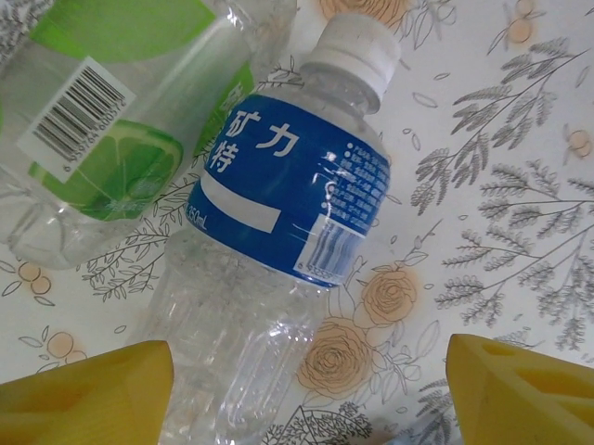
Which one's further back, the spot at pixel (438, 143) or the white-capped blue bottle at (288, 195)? the spot at pixel (438, 143)
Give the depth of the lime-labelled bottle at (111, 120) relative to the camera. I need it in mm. 105 mm
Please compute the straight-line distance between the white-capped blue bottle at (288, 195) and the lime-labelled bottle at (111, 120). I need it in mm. 56 mm
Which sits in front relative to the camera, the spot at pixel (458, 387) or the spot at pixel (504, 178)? the spot at pixel (458, 387)
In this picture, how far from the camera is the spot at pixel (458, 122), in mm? 171 mm
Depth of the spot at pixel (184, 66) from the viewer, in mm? 108 mm
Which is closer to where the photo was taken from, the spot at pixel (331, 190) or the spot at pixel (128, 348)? the spot at pixel (128, 348)
